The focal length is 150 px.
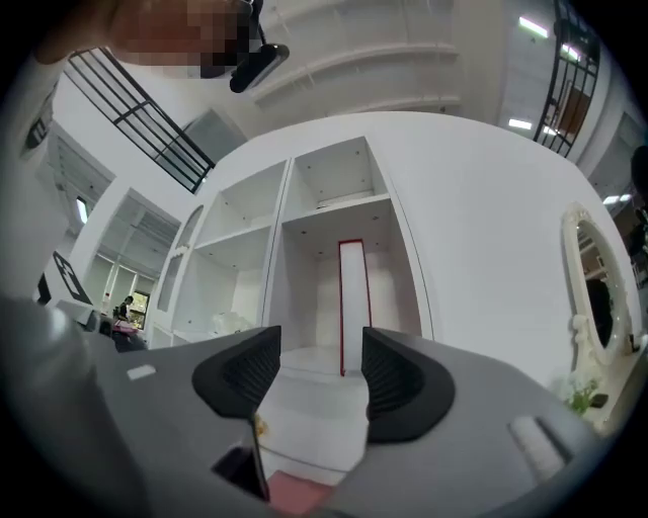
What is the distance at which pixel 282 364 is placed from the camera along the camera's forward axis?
225 mm

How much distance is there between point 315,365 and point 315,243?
31.6cm

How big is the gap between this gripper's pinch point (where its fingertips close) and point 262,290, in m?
0.223

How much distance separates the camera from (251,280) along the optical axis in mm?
629

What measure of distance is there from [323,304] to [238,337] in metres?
0.438

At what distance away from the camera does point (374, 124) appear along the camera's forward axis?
772 mm

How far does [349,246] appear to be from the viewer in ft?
0.699

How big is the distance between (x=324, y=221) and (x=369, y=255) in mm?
222

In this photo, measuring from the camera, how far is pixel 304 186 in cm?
53.7

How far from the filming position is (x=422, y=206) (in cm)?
46.0

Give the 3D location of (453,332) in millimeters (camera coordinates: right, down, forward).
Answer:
(336, 200, 299)

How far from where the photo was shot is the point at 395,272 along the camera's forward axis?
1.290ft

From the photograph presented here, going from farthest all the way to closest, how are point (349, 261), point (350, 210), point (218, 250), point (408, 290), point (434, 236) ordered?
1. point (218, 250)
2. point (434, 236)
3. point (350, 210)
4. point (408, 290)
5. point (349, 261)

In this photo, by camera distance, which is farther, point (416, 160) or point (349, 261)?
point (416, 160)

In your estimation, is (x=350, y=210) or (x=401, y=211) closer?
(x=401, y=211)

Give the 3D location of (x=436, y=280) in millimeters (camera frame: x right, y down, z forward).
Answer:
(318, 72, 366)

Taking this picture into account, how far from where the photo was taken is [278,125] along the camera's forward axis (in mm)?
1513

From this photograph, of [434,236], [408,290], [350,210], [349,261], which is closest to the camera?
[349,261]

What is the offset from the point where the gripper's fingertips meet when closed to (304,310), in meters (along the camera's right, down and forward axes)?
(-0.043, 0.097, 0.295)

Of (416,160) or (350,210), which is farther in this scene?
(416,160)

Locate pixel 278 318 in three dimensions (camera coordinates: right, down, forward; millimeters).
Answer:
(-90, 130, 295)

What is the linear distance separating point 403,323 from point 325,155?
582mm

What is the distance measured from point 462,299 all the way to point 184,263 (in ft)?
3.014

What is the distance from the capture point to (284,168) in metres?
0.547

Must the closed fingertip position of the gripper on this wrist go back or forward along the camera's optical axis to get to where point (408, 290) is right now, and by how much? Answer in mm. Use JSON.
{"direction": "forward", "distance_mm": 145}

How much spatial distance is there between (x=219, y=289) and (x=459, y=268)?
867 mm

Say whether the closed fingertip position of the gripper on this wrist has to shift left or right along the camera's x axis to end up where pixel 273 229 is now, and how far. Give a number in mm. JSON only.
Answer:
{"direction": "left", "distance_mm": 113}
